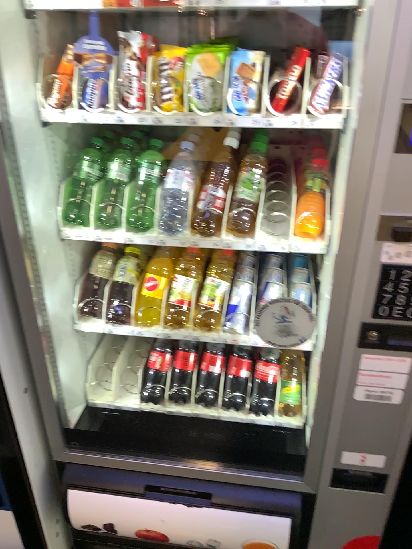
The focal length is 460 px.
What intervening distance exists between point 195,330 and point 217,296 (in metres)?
0.11

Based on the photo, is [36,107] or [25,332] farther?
[25,332]

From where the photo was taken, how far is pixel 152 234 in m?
1.12

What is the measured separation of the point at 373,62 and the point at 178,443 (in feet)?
3.29

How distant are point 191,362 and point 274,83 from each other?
78 cm

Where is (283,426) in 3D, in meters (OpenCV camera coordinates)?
(0.21, 0.44, 1.26)

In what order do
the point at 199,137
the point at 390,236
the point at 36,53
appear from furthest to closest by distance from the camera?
the point at 199,137
the point at 36,53
the point at 390,236

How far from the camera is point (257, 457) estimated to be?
1.15 m

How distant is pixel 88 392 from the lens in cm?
134

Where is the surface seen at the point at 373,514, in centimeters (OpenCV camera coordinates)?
(42, 62, 115)

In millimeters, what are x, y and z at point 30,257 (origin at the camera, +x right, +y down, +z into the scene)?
(-384, -25, 1003)

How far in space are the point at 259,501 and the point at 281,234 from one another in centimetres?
67

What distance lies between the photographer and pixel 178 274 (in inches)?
48.7

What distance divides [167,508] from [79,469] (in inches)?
10.2

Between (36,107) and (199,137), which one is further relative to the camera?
(199,137)

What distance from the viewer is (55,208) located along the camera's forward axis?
3.60ft

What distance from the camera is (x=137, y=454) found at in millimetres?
1198

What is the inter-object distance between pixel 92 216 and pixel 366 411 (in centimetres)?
79

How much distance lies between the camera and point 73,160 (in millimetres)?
1157

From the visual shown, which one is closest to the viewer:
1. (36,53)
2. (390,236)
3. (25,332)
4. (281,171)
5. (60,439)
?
(390,236)

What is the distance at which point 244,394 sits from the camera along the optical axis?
1.37 meters

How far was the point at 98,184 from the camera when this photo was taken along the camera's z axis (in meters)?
1.12

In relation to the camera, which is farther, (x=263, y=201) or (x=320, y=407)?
(x=263, y=201)
